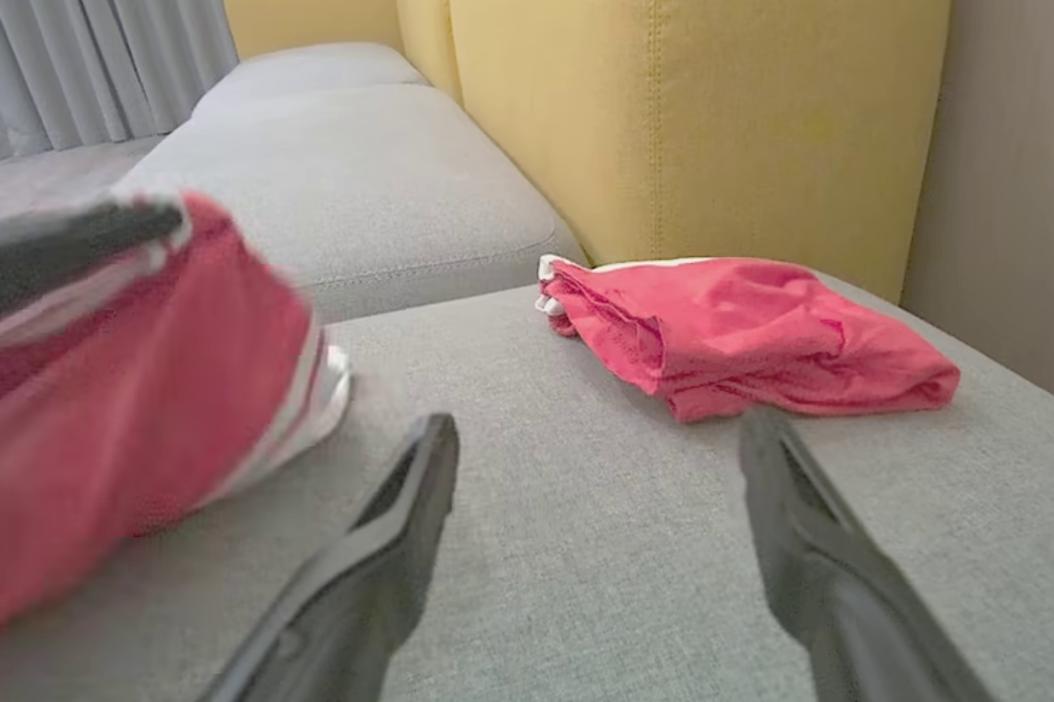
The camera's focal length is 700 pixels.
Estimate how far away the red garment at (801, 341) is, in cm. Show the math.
Physical size ≈ 16.0 cm
Opposite edges: (582, 338), (927, 343)
Size in pixels = √((927 − 582)² + (343 − 338)²) = 345 px
Depth = focal length × physical size / size in pixels = 700 × 16.0 / 345 = 32.5 cm
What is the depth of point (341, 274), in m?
0.626
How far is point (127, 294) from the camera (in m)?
0.229
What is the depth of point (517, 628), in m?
0.225
